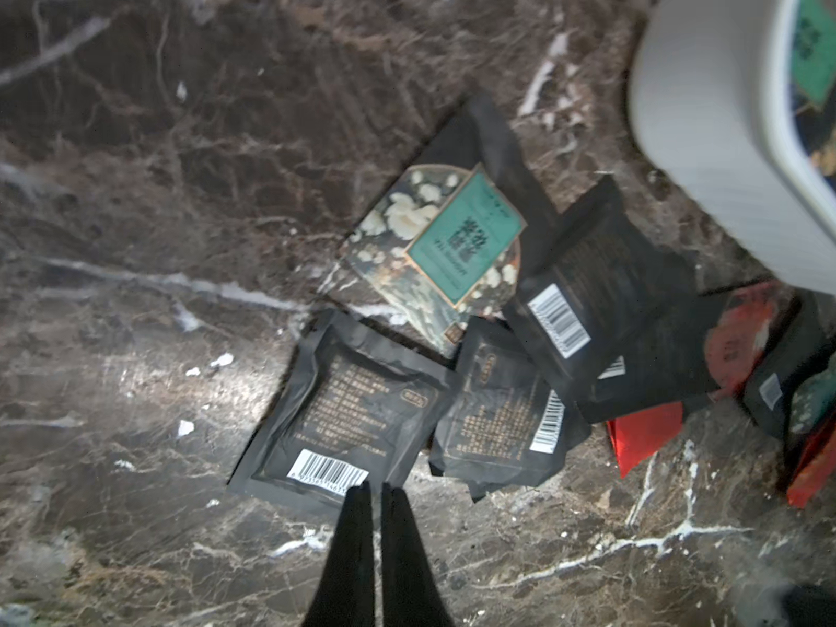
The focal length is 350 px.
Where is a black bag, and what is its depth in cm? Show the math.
Pixel: (366, 399)
Opposite edges: (303, 508), (392, 341)
Size in pixels = √((392 − 303)² + (508 − 341)²) = 189 px
Actual size ≈ 8.6 cm
Distance from the camera = focal length × actual size / size in pixels = 350 × 8.6 / 189 = 15.9 cm
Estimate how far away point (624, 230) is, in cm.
18.1
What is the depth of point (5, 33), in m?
0.103
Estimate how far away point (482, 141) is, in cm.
15.0
